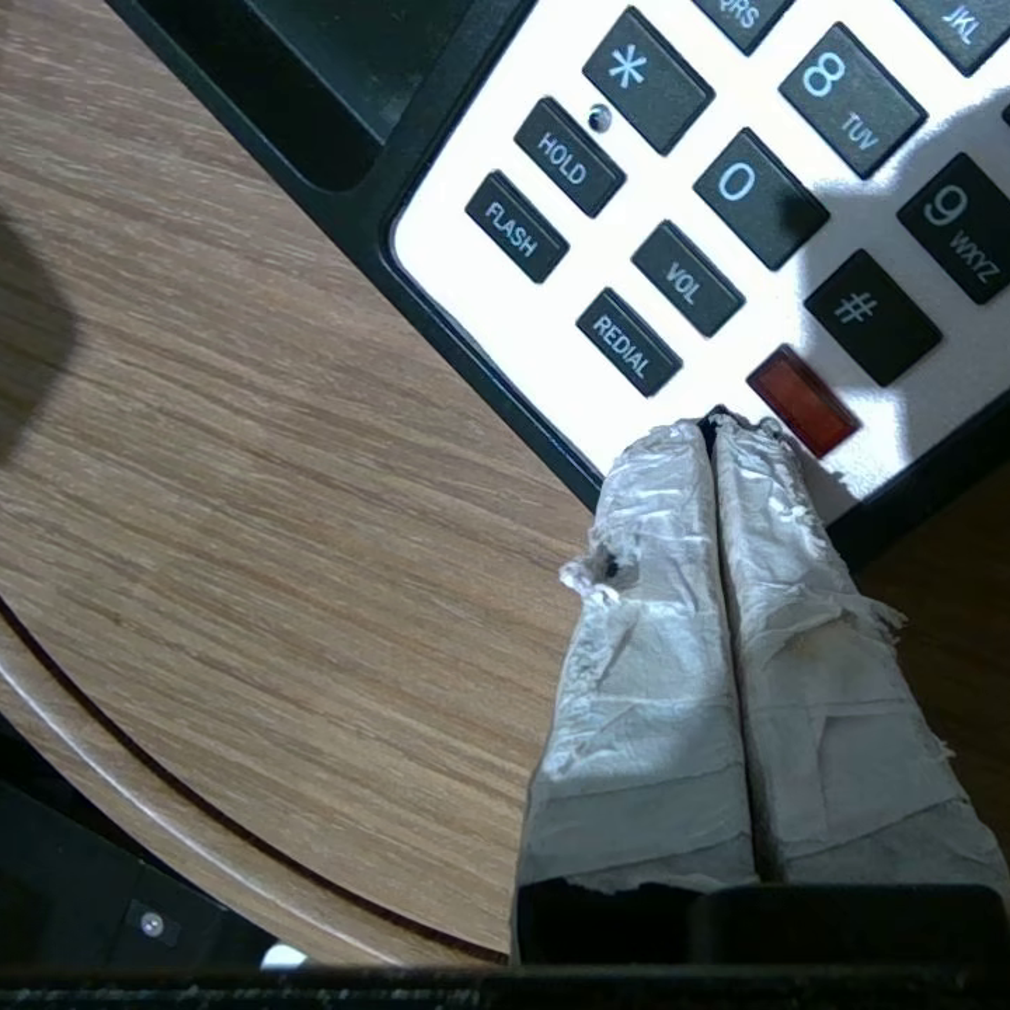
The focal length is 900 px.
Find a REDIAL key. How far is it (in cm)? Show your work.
Position in the image: (629, 349)
Opposite edges: (591, 306), (666, 381)
Span in the image = √((666 - 591)² + (381 - 306)²) = 106 px
Actual span ≈ 1.4 cm
Distance = focal length × actual span / span in the image = 900 × 1.4 / 106 = 11.9 cm
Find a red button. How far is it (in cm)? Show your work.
Position in the image: (803, 401)
Opposite edges: (765, 361), (841, 442)
Span in the image = √((841 - 765)² + (442 - 361)²) = 111 px
Actual span ≈ 1.4 cm
Distance = focal length × actual span / span in the image = 900 × 1.4 / 111 = 11.4 cm
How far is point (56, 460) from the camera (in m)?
0.199
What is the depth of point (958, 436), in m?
0.109
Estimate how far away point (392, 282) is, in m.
0.129
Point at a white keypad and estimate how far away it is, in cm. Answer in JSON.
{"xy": [850, 183], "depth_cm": 10.3}
